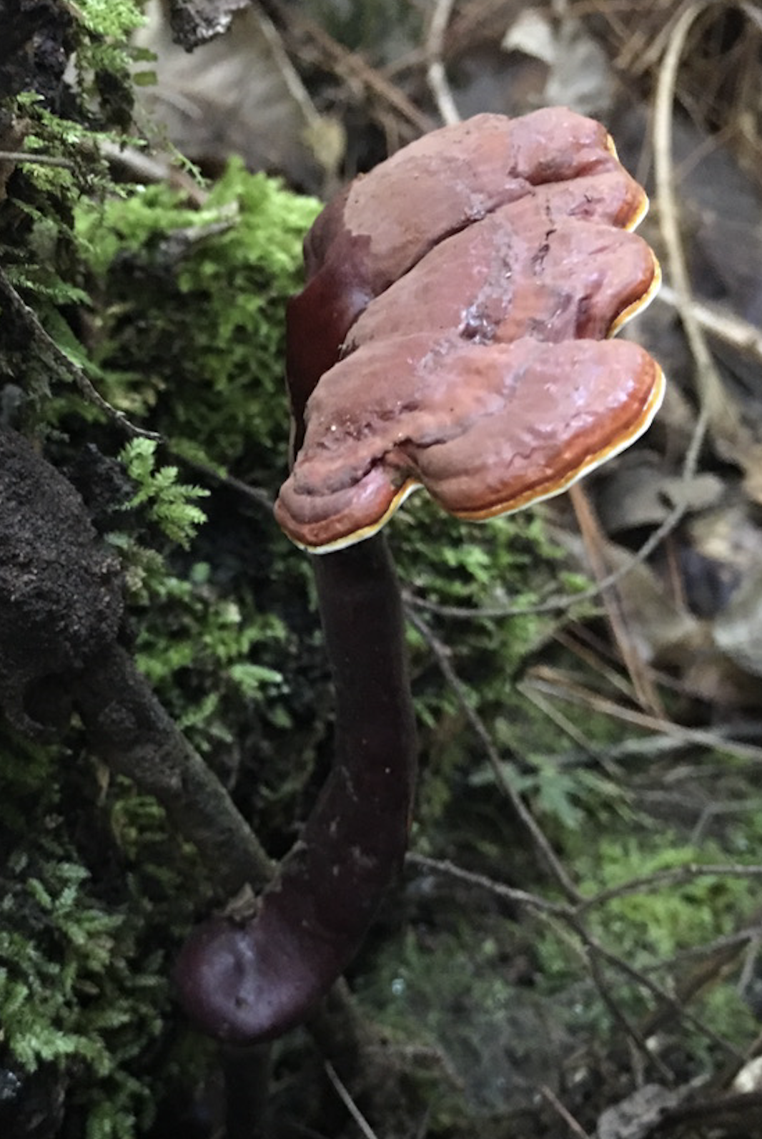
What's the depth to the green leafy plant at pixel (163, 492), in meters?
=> About 0.229 meters from the camera.
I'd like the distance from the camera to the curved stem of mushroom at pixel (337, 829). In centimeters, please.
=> The curved stem of mushroom at pixel (337, 829) sits about 22.8 centimeters away.
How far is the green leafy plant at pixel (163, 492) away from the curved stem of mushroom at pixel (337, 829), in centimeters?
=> approx 6.1 centimeters
